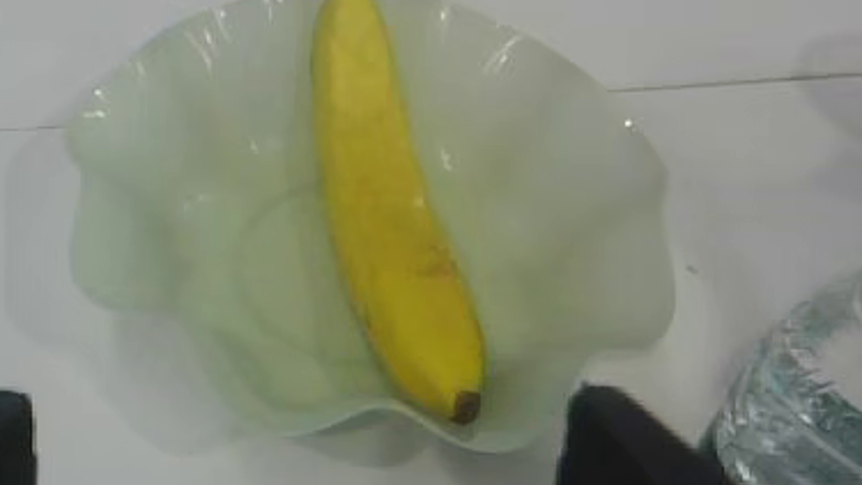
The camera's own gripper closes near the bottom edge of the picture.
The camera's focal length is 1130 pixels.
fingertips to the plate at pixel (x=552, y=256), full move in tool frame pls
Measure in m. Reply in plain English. Move 0.101 m to the right, 0.112 m down and 0.290 m forward.
